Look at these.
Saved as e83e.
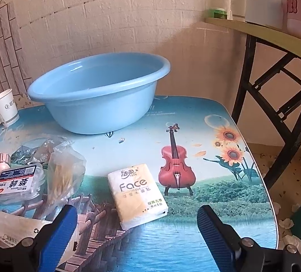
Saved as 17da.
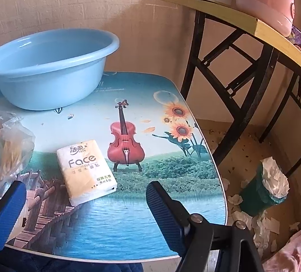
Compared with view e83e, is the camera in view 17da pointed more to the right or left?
right
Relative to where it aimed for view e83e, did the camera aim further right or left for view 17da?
right
